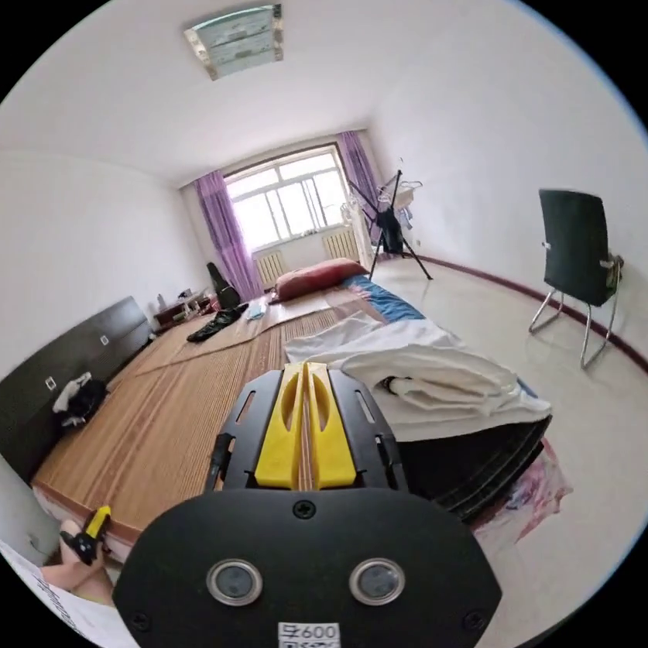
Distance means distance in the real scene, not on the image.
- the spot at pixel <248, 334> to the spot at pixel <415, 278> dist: 2.72 metres
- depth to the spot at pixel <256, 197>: 4.41 metres
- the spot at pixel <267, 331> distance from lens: 1.26 metres
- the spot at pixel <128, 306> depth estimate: 2.06 metres
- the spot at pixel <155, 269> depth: 2.77 metres
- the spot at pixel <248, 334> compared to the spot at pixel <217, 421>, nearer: the spot at pixel <217, 421>
